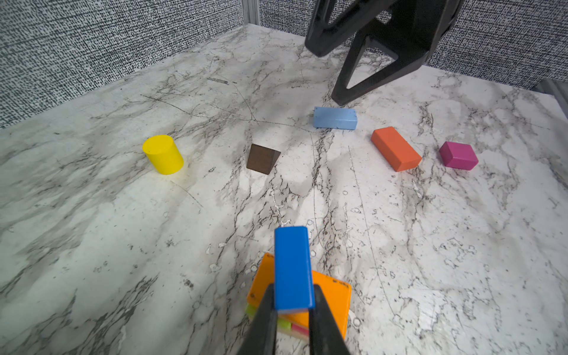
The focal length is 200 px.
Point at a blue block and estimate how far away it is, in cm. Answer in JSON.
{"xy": [292, 267], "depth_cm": 7.9}
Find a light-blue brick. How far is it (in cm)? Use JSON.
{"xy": [335, 118], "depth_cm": 27.5}
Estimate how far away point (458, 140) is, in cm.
28.1
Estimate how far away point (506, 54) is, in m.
0.416
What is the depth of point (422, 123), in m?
0.303
